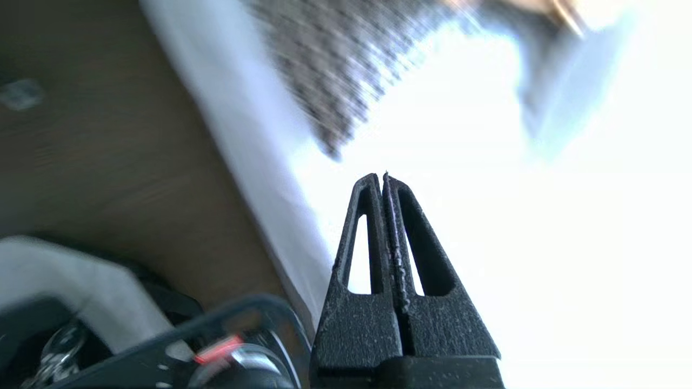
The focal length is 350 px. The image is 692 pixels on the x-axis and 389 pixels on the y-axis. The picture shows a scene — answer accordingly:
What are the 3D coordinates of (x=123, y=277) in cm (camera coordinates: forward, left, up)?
(61.2, 39.2, -14.6)

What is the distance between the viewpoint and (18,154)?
682mm

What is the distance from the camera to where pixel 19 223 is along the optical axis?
2.227 ft

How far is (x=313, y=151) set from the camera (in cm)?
36.4

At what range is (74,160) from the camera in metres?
0.715

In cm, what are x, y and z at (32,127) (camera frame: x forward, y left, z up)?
(69.2, 62.4, 13.3)

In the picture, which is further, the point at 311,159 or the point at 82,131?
the point at 82,131

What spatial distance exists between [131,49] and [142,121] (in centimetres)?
15.8

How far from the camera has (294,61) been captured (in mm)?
338

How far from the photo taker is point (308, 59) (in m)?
0.341

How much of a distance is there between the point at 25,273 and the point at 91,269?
0.087 meters

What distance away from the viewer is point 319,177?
370 millimetres

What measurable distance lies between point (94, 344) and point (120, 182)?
1.062 ft

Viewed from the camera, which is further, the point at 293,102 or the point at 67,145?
the point at 67,145

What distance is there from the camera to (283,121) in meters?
0.354

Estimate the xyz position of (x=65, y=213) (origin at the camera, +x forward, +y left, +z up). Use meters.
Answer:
(0.704, 0.568, -0.039)

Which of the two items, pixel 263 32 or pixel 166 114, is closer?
pixel 263 32

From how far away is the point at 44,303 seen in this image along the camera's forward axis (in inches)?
22.07

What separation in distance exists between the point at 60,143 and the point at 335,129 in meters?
0.665

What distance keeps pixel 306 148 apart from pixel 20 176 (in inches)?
26.66

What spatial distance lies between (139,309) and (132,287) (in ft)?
0.135
